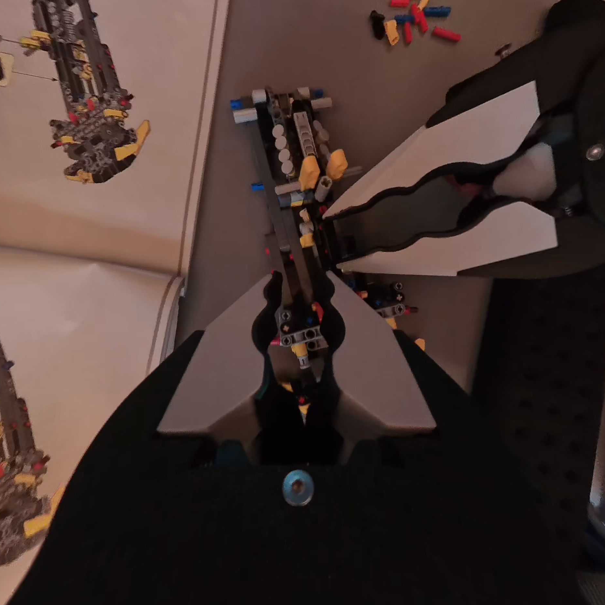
The depth of the lego chassis at column 294, row 156 is 0.167 m.
The distance of the lego chassis at column 294, row 156 from the point at column 464, row 338 is about 0.188 m.
The distance between the lens and the open instruction booklet at column 109, row 230 is 0.180 m.
The distance separating the open instruction booklet at column 109, row 230 and the point at column 439, row 433 is roughly 0.219 m.
Looking at the point at column 204, row 214 and the point at column 439, row 433, the camera sits closer to the point at column 439, row 433.
The distance from the camera to the point at column 494, row 272 is 0.127 m.
